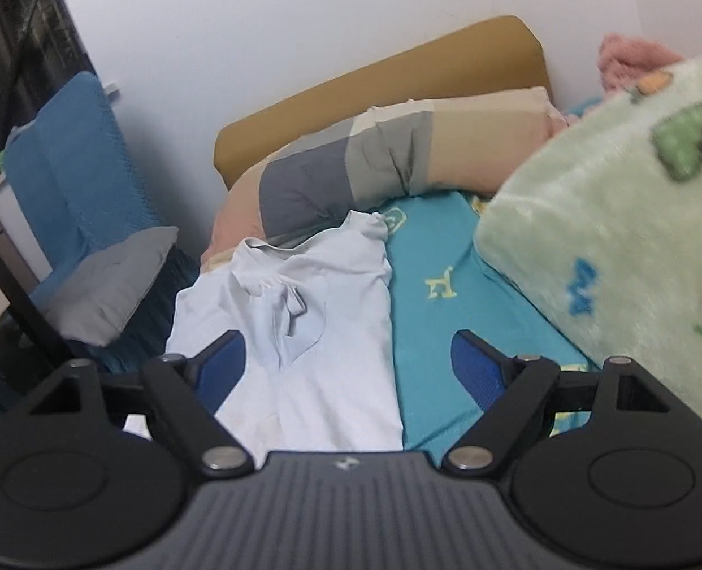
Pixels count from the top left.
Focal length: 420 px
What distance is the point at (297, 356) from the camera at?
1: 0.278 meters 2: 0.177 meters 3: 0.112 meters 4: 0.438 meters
4
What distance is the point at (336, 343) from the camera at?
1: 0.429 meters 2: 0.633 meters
1
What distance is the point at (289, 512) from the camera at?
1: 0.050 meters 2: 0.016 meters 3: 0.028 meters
1
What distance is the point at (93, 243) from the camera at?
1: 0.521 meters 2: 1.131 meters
2
